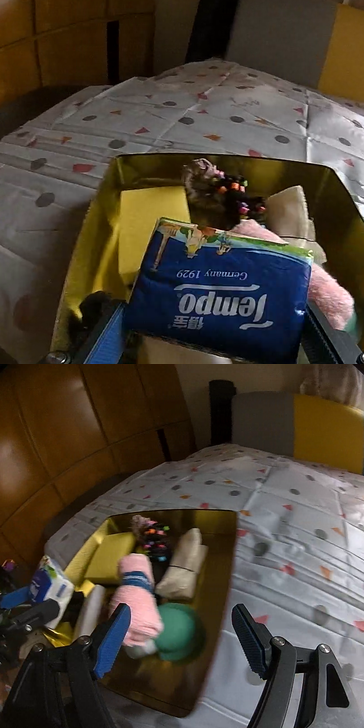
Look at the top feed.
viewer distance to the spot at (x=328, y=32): 31.6in
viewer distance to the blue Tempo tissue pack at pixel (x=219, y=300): 3.8in
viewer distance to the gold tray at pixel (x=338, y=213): 11.4in
